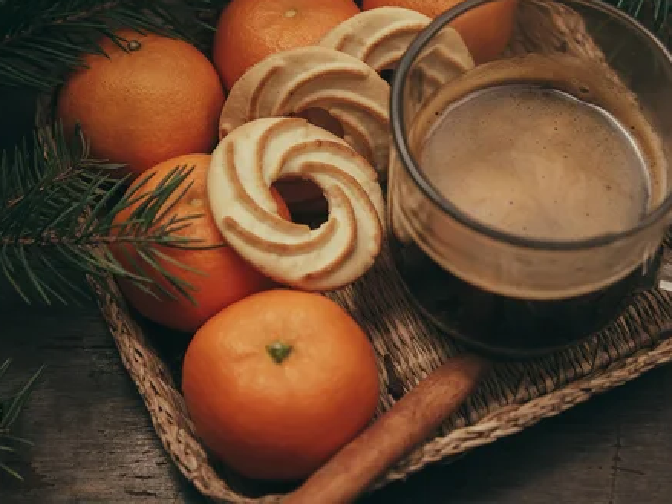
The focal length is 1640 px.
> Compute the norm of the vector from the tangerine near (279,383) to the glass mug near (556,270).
About 8.7 centimeters.
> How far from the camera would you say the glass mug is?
About 46.3 centimeters.
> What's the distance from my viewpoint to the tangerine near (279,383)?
About 47.4 centimeters.
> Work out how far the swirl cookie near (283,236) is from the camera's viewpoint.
About 49.7 centimeters.
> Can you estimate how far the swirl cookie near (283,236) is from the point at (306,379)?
About 4.7 centimeters.
